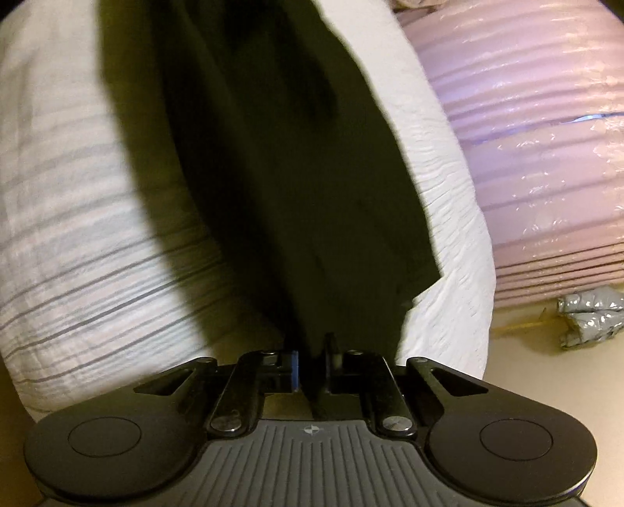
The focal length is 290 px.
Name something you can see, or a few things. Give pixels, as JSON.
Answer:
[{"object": "pink ribbed wall", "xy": [546, 136]}]

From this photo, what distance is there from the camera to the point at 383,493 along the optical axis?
0.038 metres

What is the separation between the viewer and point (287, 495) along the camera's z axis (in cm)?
3.8

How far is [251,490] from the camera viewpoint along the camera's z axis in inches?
1.54
